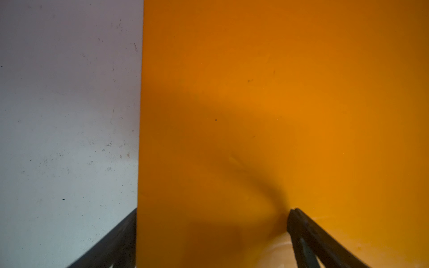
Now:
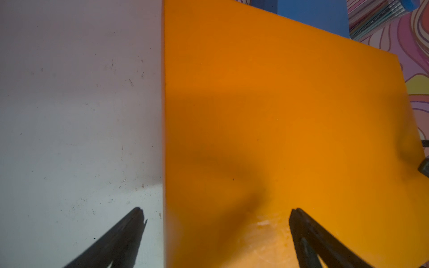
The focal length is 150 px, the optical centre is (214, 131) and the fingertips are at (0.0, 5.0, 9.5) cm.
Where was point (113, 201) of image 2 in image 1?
[93, 163]
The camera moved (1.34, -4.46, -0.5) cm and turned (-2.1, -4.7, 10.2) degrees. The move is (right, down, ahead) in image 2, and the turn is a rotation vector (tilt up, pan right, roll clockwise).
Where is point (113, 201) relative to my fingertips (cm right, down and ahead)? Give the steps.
In image 1: (93, 163)
Lens distortion: small, but non-square pixels can throw off triangulation
Estimated depth ≈ 27.3 cm
Right of the camera ≈ -18.5 cm
Down from the camera ≈ 11.9 cm
From the fingertips = (right, down, depth) - fingertips = (-18.5, 11.9, 27.3) - (0.0, 5.0, 9.5) = (-18.5, 6.9, 17.8) cm
Between the fingers? no
